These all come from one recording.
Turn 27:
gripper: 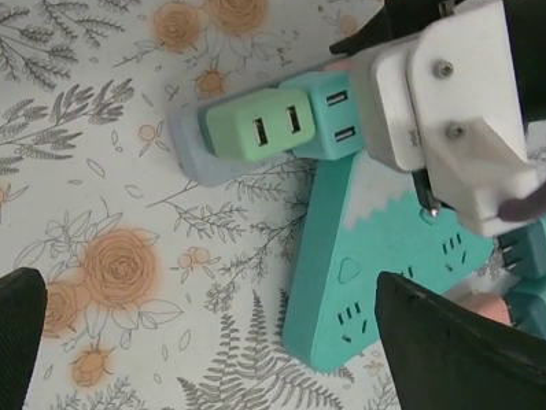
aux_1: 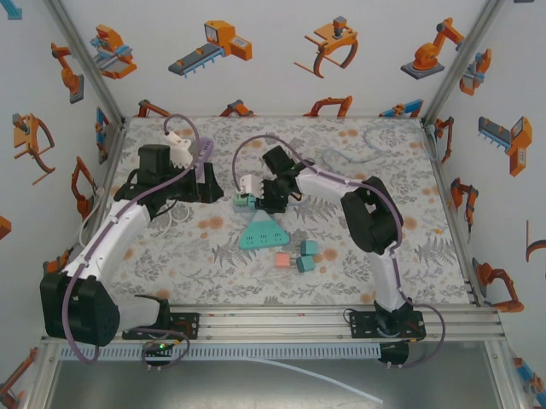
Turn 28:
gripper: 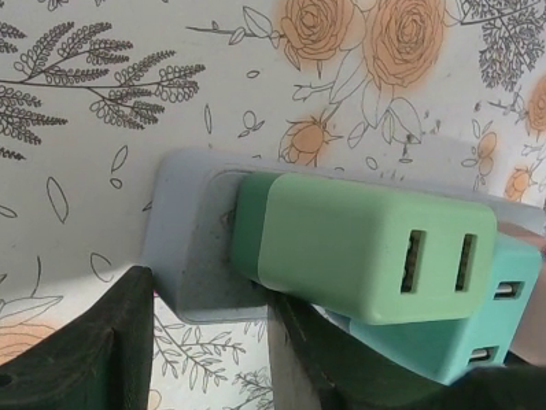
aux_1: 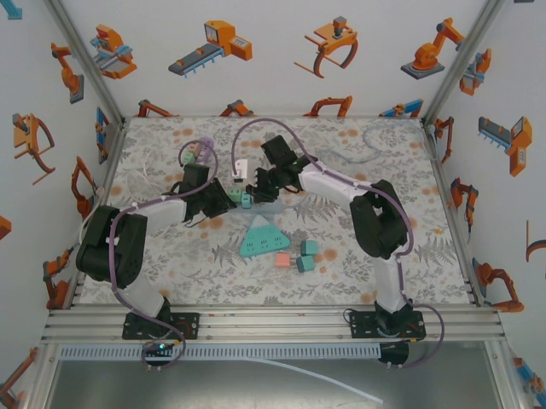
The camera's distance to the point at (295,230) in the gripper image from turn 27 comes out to 341mm.
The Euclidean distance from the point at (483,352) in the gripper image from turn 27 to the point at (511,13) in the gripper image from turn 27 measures 188mm.
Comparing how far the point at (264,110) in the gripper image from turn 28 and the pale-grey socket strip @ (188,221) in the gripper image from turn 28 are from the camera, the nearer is the pale-grey socket strip @ (188,221) in the gripper image from turn 28.
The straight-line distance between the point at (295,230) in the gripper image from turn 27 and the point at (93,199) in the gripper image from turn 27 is 126mm.
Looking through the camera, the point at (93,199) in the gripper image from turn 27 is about 286mm away.
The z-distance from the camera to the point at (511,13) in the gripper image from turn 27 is 237mm.
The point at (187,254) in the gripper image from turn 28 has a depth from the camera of 129mm.
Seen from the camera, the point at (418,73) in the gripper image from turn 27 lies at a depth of 176mm.
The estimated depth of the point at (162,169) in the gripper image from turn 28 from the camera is 148mm.
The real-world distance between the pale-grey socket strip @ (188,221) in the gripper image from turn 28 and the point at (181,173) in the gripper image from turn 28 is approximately 15mm.
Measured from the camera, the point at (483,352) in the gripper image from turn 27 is 93mm away.
